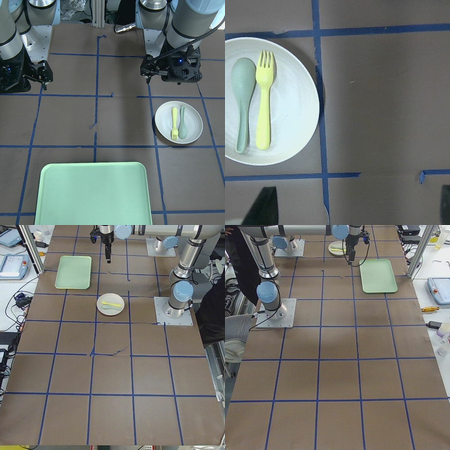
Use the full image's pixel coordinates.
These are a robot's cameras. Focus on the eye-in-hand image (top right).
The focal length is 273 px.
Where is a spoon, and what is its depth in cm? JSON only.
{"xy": [242, 98], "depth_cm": 42.0}
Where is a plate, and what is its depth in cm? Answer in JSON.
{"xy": [294, 106], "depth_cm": 43.5}
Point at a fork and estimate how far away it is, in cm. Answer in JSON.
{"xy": [264, 104], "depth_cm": 42.4}
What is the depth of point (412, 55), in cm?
40.7
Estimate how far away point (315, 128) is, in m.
0.449
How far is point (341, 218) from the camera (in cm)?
50.7
